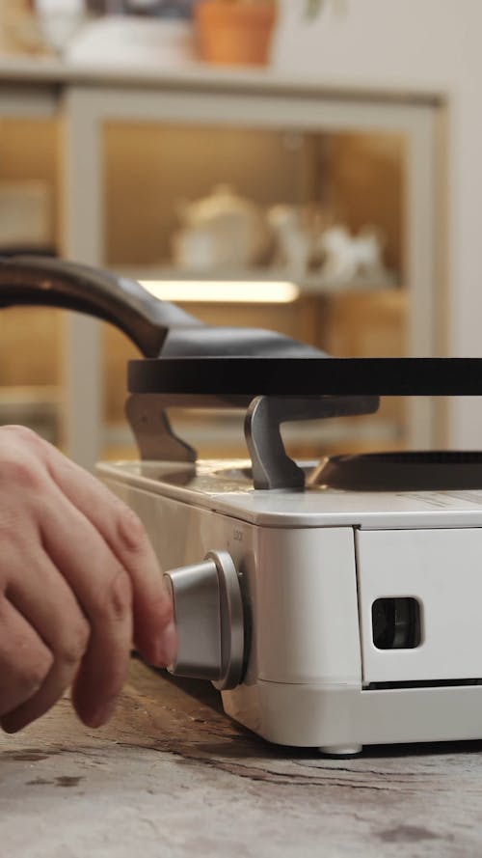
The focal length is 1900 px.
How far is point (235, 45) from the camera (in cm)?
312.7
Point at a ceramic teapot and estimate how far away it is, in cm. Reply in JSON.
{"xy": [221, 233], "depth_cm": 316.5}
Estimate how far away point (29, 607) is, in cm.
72.7
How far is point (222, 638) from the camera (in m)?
0.826
